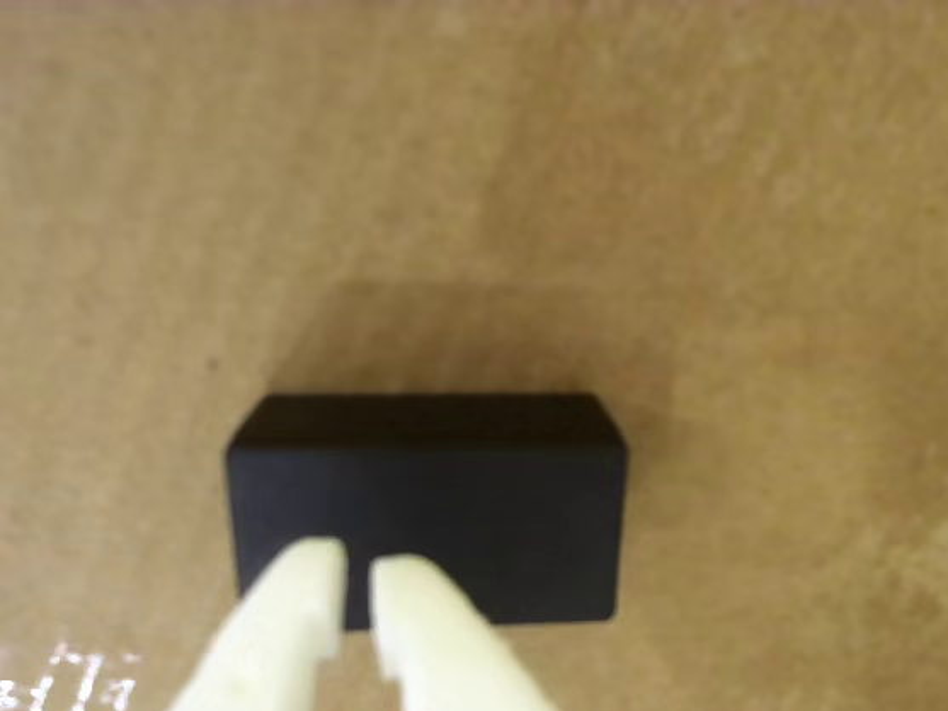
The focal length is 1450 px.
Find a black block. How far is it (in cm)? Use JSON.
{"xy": [497, 485], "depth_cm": 14.6}
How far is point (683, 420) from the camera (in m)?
0.164
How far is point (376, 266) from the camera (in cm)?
15.4
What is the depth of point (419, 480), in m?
0.144
